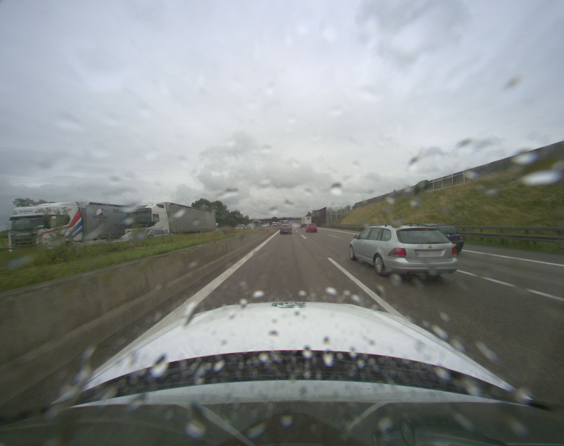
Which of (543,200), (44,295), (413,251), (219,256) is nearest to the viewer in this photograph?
(44,295)

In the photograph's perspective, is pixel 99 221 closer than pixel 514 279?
No

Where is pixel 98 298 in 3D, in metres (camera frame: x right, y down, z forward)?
(-2.56, 1.04, 2.88)

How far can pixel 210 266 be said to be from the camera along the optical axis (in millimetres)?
6733

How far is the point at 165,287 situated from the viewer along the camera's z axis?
14.1ft

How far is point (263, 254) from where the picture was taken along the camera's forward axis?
1031cm

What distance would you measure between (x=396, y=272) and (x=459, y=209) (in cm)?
2409

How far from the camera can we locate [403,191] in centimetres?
4565

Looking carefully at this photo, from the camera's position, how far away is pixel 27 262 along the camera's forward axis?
3748 mm

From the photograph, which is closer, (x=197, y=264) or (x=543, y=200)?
(x=197, y=264)

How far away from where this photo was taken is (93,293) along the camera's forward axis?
285cm

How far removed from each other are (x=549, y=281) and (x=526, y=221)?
14853 mm

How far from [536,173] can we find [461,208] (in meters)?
6.03

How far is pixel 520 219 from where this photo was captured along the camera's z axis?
15.6 metres

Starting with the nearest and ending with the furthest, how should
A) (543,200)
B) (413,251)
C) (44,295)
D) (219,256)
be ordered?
(44,295) < (413,251) < (219,256) < (543,200)

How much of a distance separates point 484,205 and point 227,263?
24693 millimetres

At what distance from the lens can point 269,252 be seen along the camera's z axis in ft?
37.1

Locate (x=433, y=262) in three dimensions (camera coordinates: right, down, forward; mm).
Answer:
(2902, 779, 4138)

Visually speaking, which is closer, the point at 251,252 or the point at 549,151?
the point at 251,252

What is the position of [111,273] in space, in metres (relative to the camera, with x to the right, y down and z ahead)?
(-2.64, 0.77, 3.18)

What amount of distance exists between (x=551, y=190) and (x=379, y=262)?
20.2 meters

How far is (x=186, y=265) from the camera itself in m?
5.39

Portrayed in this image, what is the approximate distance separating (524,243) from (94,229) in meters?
29.1
